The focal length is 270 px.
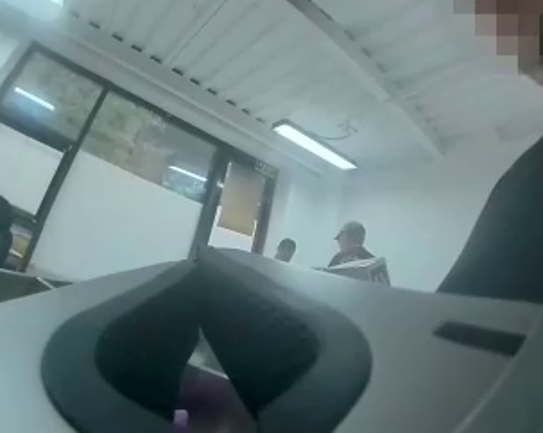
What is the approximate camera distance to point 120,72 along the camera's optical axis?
2198mm

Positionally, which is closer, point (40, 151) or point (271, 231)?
point (40, 151)

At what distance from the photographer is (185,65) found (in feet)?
7.397

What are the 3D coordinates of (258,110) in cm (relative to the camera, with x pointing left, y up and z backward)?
(10.9, 119.6, -294.6)

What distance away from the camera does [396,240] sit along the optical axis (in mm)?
3491

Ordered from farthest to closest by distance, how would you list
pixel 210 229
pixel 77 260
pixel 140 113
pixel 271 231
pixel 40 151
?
pixel 271 231, pixel 210 229, pixel 140 113, pixel 77 260, pixel 40 151

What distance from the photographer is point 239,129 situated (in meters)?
3.118

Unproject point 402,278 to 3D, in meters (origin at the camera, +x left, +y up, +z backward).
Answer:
(-1.526, -0.770, -3.334)

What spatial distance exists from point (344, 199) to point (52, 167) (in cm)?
373.0

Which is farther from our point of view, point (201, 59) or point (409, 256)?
point (409, 256)

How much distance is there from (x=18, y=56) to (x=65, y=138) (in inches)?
37.92

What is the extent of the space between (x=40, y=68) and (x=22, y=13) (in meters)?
0.606

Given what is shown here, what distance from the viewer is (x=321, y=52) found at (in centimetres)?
196.5

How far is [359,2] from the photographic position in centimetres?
127.8

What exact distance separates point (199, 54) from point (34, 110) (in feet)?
5.710

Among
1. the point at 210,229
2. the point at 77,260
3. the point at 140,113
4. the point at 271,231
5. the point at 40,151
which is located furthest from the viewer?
the point at 271,231

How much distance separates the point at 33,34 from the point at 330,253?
440.6 centimetres

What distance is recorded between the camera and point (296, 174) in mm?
3883

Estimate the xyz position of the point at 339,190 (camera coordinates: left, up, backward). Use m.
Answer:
(-1.000, 0.352, -4.118)

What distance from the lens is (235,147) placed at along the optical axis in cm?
332.9

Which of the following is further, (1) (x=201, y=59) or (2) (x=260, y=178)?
(2) (x=260, y=178)

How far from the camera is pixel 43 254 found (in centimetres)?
202.7

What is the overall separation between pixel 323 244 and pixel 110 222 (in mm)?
2757
